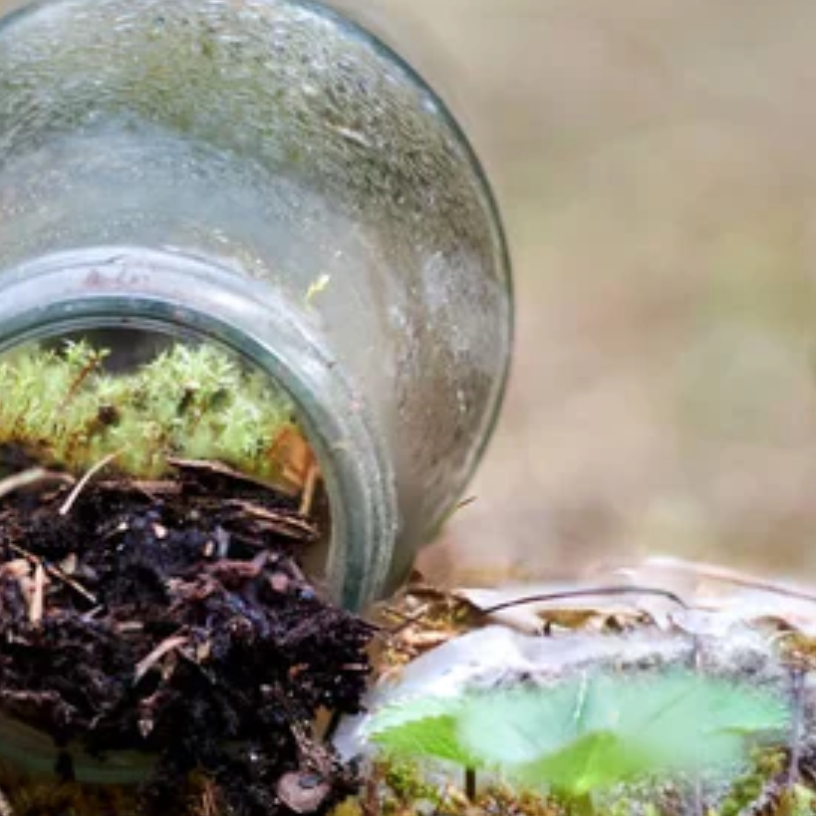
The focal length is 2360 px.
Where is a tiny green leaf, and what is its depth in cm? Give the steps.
Pixel: (593, 730)
Edge pixels: (375, 736), (787, 721)
Span in the image = √((787 − 375)² + (736 − 721)²) = 412 px
Actual span ≈ 5.1 cm
Depth = focal length × actual span / span in the image = 2360 × 5.1 / 412 = 29.2 cm
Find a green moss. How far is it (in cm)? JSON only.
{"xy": [130, 410], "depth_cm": 35.0}
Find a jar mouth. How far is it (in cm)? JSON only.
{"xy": [58, 318], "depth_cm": 30.8}
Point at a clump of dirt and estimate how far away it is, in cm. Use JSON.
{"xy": [159, 629], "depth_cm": 31.8}
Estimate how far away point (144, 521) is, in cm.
33.3
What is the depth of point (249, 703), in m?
0.318
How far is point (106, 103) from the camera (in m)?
0.350
